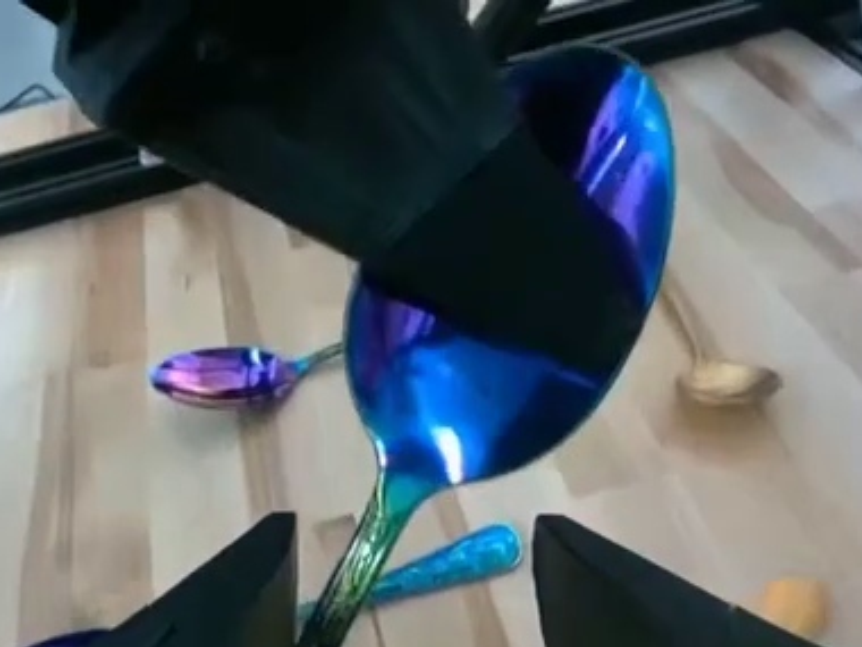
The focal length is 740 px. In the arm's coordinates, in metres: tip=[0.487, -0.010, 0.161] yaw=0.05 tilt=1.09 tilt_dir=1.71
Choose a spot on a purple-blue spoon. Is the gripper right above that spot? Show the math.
Purple-blue spoon: pixel (472, 414)
Going straight down, the gripper lands at: (419, 543)
Gap right in the picture ≈ 0.010 m
Gap up in the picture ≈ 0.013 m
Picture right, in the arm's axes = (cos(yaw), sin(yaw)) = (cos(0.05), sin(0.05)) = (0.999, 0.050)
Picture up, in the arm's axes = (-sin(yaw), cos(yaw)) = (-0.050, 0.999)
Move = gap right × picture right + gap up × picture up = 0.010 × (0.999, 0.050) + 0.013 × (-0.050, 0.999) = (0.009, 0.013) m
New position = tip + move = (0.487, -0.010) + (0.009, 0.013) = (0.496, 0.003) m
Length of the move = √(0.009² + 0.013²) = 0.016 m
Lined up (within 0.02 m)? 0.016 < 0.02, so yes
